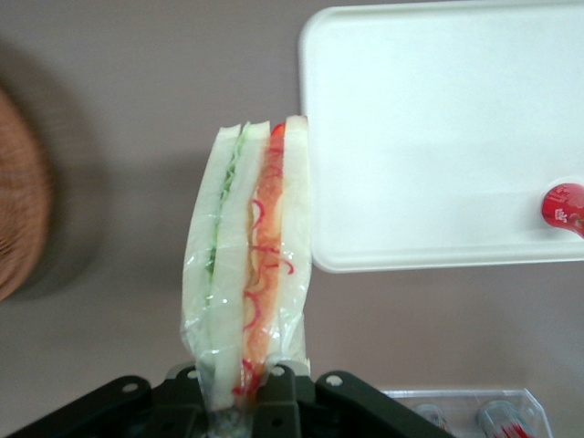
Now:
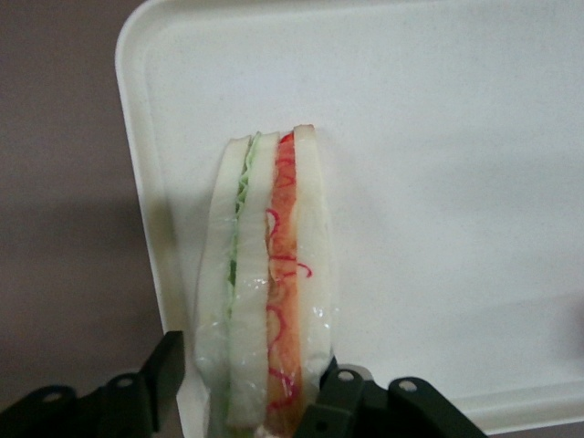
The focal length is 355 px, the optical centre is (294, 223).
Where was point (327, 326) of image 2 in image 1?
moved
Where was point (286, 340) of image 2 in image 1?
moved
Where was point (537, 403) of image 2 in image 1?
[503, 256]
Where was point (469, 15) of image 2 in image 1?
[493, 24]
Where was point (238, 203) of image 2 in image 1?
moved
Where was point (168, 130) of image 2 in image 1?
[317, 81]
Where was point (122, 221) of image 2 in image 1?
hidden
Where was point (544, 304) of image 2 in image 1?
[515, 198]
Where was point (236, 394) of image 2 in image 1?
moved
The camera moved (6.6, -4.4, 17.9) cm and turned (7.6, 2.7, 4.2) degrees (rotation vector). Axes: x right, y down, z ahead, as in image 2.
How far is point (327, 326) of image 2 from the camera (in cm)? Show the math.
Match in image 1: it moved, so can't triangulate
Depth by eye ≈ 11.4 cm
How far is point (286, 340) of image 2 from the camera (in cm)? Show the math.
Match in image 1: it moved, so can't triangulate
Depth by eye ≈ 10.7 cm
